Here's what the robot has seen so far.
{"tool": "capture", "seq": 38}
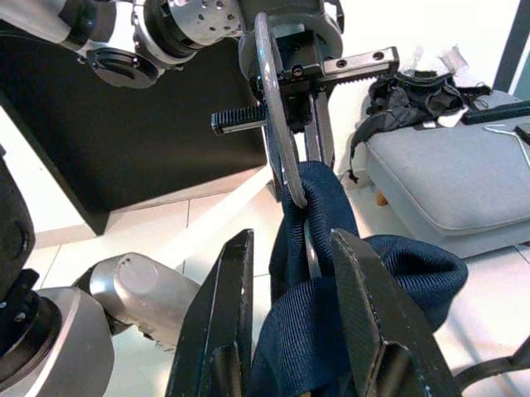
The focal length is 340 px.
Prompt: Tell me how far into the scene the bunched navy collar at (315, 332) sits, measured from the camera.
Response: Approximately 0.103 m.

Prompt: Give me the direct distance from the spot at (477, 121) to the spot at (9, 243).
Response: It comes to 1.110 m.

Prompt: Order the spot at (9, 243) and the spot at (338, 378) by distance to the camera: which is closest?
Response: The spot at (338, 378) is nearer.

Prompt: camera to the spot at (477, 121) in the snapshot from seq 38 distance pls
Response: 0.963 m or so.

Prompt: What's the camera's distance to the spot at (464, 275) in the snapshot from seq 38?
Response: Depth: 0.115 m.

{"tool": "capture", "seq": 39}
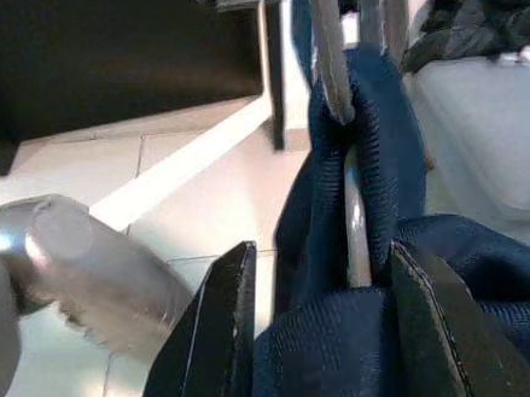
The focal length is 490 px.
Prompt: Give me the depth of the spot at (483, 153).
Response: Around 0.831 m.

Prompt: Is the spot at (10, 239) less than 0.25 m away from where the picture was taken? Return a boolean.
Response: false

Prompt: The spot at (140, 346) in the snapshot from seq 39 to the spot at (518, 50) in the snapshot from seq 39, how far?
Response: Around 0.908 m, point to point.

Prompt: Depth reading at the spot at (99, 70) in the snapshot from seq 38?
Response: About 0.314 m.

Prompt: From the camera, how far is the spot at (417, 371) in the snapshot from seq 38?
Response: The depth is 0.061 m.

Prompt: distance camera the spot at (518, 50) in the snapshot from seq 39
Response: Somewhere near 0.953 m.

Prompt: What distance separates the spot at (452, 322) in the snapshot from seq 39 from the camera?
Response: The depth is 0.077 m.

